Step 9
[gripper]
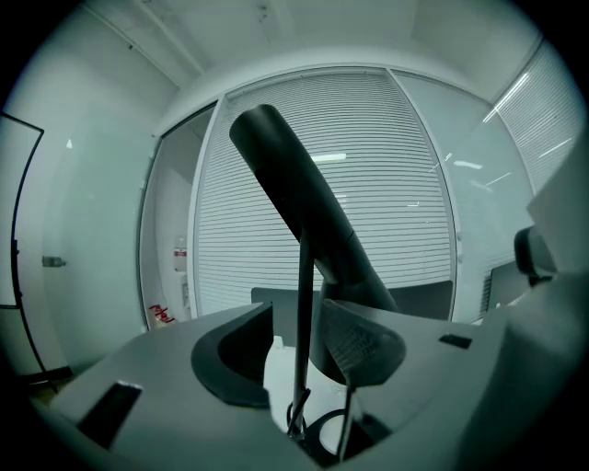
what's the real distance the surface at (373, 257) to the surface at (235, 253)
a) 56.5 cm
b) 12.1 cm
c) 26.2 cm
a) 56.5 cm
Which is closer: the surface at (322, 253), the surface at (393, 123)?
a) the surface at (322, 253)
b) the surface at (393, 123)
a) the surface at (322, 253)
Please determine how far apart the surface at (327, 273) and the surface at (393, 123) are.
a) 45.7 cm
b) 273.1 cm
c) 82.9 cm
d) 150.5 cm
c) 82.9 cm
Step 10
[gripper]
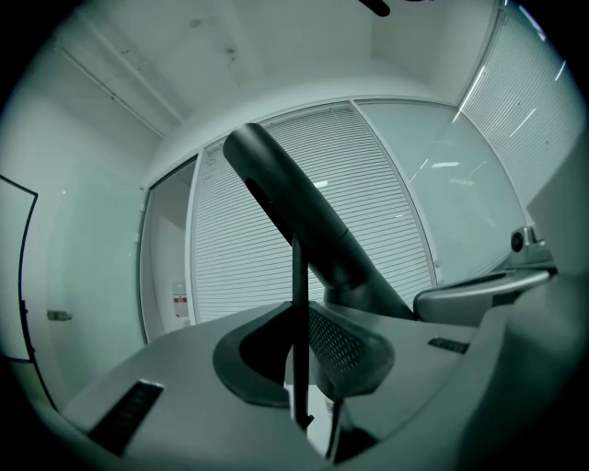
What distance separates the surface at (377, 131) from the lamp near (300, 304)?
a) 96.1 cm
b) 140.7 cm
a) 96.1 cm
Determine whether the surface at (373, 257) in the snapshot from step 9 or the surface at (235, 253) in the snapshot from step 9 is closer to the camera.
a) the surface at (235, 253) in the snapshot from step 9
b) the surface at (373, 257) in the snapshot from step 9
b) the surface at (373, 257) in the snapshot from step 9
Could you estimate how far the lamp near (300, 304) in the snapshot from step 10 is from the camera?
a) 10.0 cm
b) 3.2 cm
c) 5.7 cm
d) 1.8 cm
a) 10.0 cm
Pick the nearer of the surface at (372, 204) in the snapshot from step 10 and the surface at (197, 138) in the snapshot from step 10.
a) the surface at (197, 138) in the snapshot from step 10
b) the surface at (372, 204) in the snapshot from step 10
b) the surface at (372, 204) in the snapshot from step 10
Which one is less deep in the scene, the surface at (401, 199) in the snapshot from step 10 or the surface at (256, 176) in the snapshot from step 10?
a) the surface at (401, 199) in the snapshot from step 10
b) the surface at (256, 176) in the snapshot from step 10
b) the surface at (256, 176) in the snapshot from step 10
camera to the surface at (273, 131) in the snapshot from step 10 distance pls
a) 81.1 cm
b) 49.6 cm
a) 81.1 cm
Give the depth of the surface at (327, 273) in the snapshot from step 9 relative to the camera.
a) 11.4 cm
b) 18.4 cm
a) 11.4 cm
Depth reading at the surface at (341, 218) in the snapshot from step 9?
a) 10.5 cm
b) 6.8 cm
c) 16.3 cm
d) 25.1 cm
a) 10.5 cm
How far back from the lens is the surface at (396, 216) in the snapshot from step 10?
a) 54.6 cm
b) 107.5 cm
a) 54.6 cm
